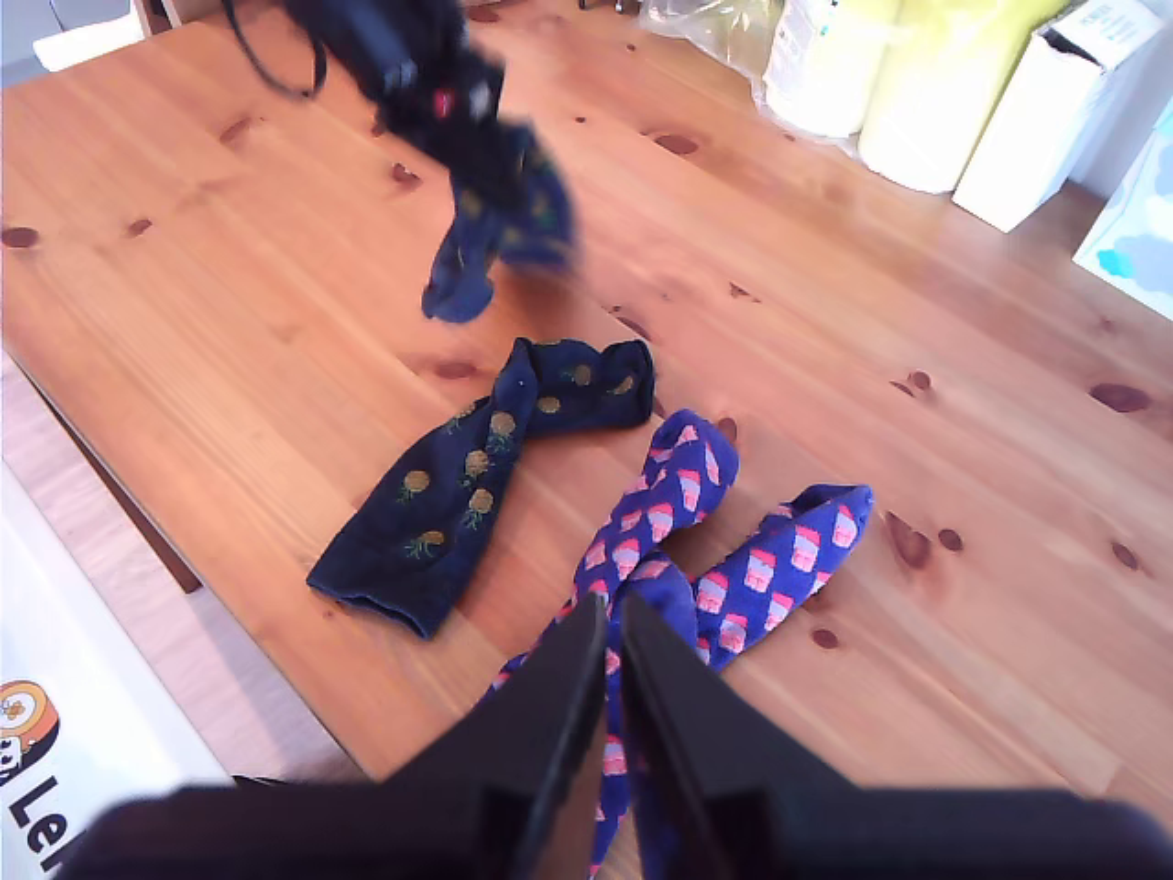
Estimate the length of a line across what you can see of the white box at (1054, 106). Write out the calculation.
Real span ≈ 6.4 cm
Edges: (1011, 79), (1085, 126)
Span in the image = √((1085 - 1011)² + (126 - 79)²) = 88 px
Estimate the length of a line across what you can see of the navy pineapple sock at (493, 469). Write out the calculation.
Real span ≈ 22.9 cm
Edges: (360, 604), (618, 343)
Span in the image = √((618 - 360)² + (604 - 343)²) = 367 px
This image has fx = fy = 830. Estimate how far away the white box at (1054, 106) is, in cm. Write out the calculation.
Depth = focal length × real span / span in the image = 830 × 6.4 / 88 = 60.4 cm
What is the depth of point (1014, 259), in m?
0.67
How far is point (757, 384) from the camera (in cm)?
57.4
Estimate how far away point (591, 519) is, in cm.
50.0
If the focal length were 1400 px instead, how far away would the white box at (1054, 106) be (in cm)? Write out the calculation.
Depth = focal length × real span / span in the image = 1400 × 6.4 / 88 = 101.8 cm
